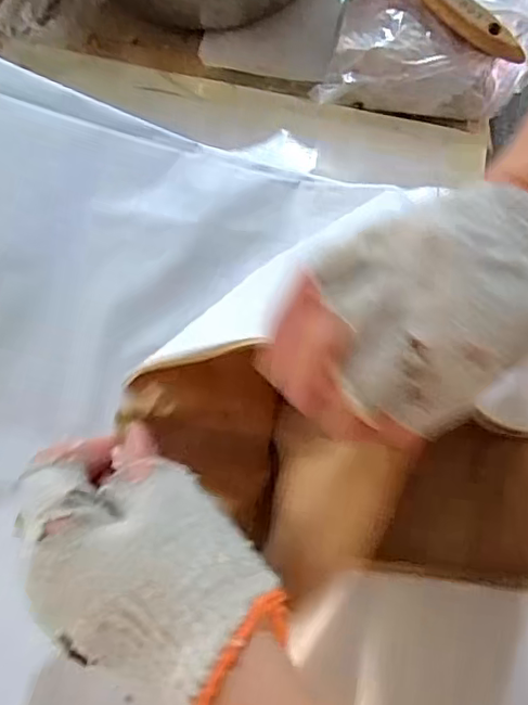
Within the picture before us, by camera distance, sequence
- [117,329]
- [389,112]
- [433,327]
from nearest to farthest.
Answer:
[433,327] < [117,329] < [389,112]

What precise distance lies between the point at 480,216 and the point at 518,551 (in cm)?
17.6

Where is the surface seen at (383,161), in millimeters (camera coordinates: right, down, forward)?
(85, -135, 429)

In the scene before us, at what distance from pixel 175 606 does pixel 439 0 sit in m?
0.386

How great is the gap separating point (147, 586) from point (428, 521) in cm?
16.9

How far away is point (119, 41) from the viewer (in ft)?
1.566

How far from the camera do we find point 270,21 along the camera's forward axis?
1.567ft

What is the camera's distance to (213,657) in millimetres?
204

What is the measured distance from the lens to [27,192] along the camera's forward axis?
1.188 ft

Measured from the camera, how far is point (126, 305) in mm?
358

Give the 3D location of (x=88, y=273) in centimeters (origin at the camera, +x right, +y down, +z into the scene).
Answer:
(-9.6, -4.5, 36.0)

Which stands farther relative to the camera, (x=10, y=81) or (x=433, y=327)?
(x=10, y=81)

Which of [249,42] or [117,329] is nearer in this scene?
[117,329]

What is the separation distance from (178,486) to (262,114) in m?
0.302

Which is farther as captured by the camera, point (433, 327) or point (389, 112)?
point (389, 112)

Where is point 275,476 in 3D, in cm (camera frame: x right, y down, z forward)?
(0.7, 6.1, 31.7)

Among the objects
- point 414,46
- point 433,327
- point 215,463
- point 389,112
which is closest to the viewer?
point 433,327

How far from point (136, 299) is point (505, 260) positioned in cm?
21.0

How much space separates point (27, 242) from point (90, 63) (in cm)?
19.4

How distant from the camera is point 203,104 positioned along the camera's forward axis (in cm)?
45.5

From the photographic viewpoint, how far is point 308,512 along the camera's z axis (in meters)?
0.282

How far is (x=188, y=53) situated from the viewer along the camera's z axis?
18.65 inches

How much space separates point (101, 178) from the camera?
1.232 ft
